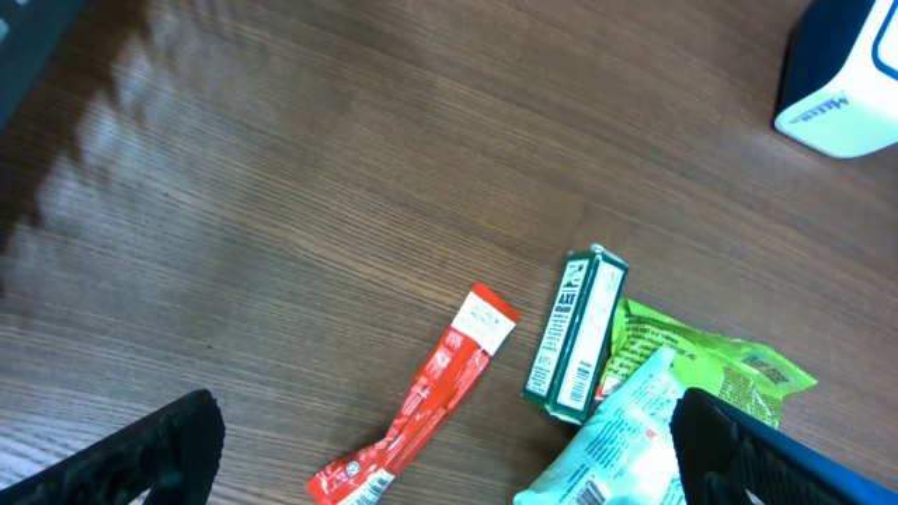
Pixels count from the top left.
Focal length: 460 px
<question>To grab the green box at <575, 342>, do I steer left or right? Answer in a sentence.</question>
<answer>With the gripper as reference, the green box at <575, 342> sits to the right.</answer>
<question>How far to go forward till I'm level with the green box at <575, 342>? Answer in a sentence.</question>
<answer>The along-axis distance from the fingertips to the green box at <575, 342> works out to 13.4 cm.</answer>
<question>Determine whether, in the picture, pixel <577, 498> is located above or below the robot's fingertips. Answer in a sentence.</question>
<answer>In the picture, pixel <577, 498> is below the robot's fingertips.</answer>
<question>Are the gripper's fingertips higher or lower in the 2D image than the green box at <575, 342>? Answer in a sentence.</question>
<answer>In the 2D image, the gripper's fingertips appear lower than the green box at <575, 342>.</answer>
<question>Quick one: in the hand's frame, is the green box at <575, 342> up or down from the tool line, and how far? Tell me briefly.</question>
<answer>You'd move 8.3 cm down.</answer>
